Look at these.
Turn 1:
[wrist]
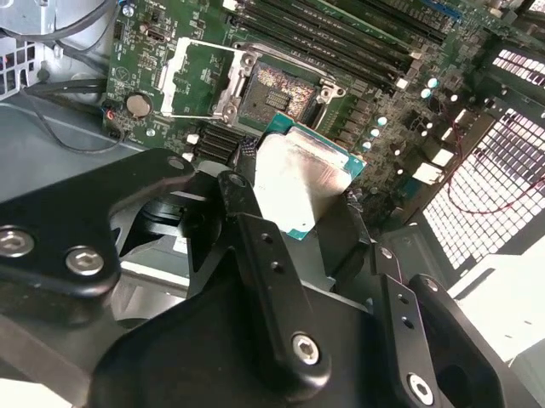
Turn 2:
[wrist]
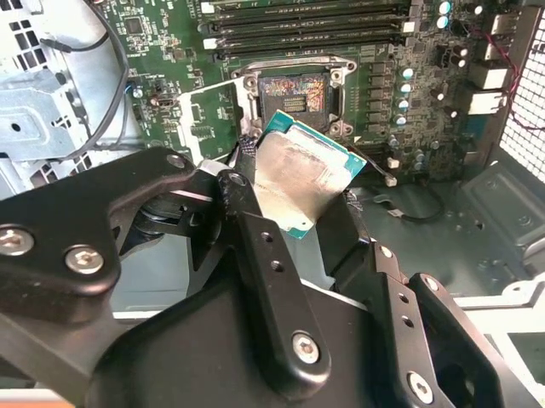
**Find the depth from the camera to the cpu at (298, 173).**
0.144 m.

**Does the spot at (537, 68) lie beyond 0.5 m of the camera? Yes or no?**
No.

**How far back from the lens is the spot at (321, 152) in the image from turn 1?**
0.138 m.

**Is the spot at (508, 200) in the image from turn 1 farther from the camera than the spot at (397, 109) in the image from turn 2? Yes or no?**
No.

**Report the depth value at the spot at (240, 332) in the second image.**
0.066 m.

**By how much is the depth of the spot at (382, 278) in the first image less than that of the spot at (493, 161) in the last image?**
0.180 m.

